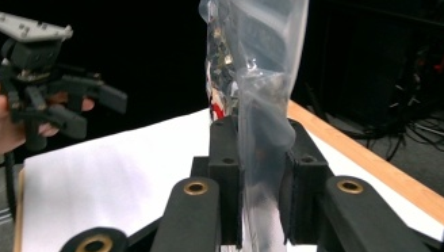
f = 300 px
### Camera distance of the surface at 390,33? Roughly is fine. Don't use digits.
one hundred thirty-nine centimetres

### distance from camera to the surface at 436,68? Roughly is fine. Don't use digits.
one hundred seventy-six centimetres

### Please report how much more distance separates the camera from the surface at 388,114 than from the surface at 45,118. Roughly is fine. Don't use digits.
one hundred twenty-nine centimetres

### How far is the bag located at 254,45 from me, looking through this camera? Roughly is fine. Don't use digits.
eight centimetres

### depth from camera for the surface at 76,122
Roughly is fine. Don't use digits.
thirty-four centimetres

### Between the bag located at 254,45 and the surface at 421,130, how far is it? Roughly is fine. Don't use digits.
two hundred nine centimetres

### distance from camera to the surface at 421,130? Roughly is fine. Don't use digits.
one hundred seventy-eight centimetres

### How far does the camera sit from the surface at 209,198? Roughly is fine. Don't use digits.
seven centimetres

